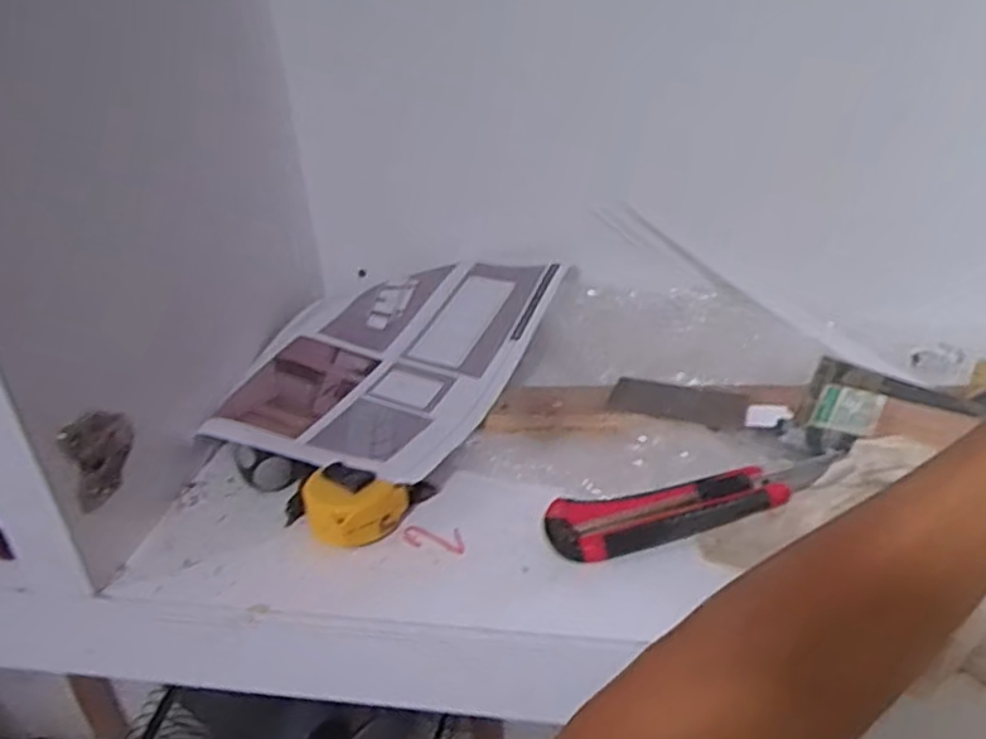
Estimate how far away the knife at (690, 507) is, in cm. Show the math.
Edge pixels: (542, 521), (824, 472)
Actual size across the view ≈ 16.9 cm
Size in the image = √((824 - 542)² + (521 - 472)²) = 286 px
Focal length ≈ 780 px
Depth = focal length · actual size / size in the image = 780 · 16.9 / 286 = 46.1 cm
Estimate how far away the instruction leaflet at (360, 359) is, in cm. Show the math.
Edge pixels: (198, 434), (566, 267)
Actual size across the view ≈ 32.6 cm
Size in the image = √((566 - 198)² + (434 - 267)²) = 404 px
Depth = focal length · actual size / size in the image = 780 · 32.6 / 404 = 62.9 cm
